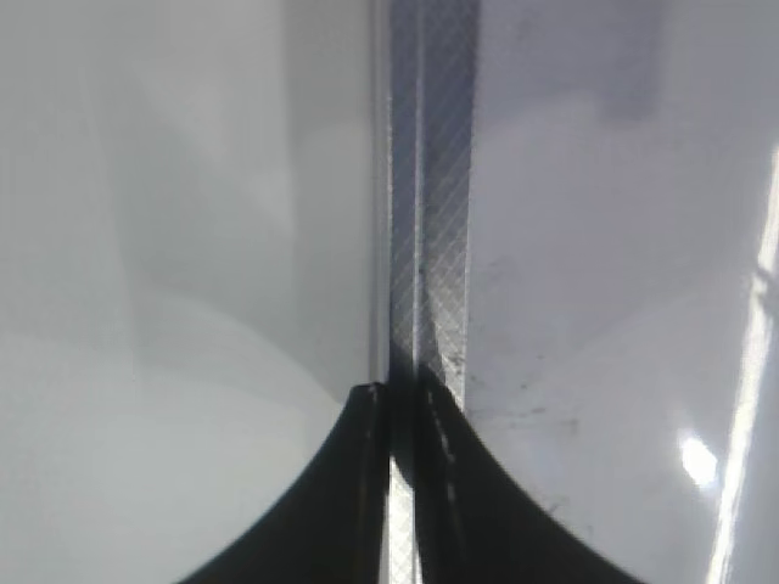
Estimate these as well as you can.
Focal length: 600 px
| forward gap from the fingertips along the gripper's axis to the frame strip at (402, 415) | 10 mm |
